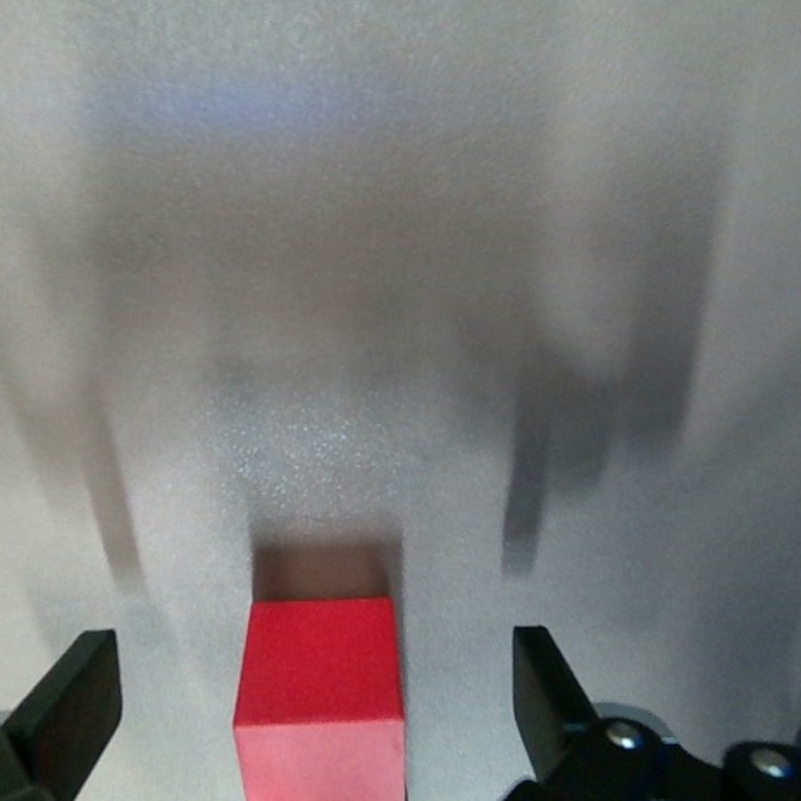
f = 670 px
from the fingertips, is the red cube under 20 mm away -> no
